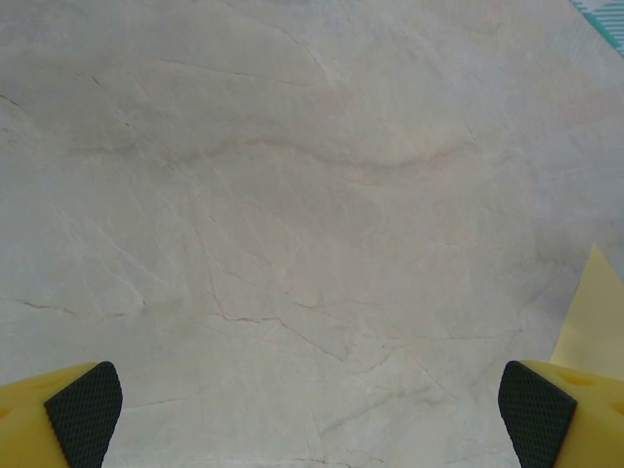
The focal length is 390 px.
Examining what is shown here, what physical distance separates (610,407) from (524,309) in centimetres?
35.9

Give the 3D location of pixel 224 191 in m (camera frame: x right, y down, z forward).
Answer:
(-0.055, -0.026, 0.244)

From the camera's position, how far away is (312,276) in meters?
0.27

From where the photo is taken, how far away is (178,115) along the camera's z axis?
233 mm

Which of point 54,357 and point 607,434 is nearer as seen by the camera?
point 607,434

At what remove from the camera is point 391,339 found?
29.9 cm

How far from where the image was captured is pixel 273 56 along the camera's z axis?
27.1 cm

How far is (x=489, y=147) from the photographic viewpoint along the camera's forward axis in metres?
0.38

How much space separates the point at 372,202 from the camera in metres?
0.30

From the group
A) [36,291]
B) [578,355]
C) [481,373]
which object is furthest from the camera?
[578,355]

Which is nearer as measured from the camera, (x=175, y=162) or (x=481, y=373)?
(x=175, y=162)

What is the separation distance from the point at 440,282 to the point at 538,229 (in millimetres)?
159

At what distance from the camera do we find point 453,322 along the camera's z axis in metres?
0.34

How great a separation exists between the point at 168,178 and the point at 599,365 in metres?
0.50

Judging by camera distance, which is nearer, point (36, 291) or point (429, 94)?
point (36, 291)

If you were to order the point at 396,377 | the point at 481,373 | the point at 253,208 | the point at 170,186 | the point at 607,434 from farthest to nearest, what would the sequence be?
1. the point at 481,373
2. the point at 396,377
3. the point at 253,208
4. the point at 170,186
5. the point at 607,434

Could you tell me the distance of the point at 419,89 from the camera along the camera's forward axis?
34.1 cm

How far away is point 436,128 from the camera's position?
0.35m

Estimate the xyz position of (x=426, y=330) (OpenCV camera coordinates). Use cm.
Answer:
(9.3, 7.9, 31.8)

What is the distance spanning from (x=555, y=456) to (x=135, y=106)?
0.783 ft

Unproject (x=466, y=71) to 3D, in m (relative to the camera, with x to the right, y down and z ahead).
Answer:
(0.150, -0.157, 0.377)

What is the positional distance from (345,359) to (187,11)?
0.25 meters
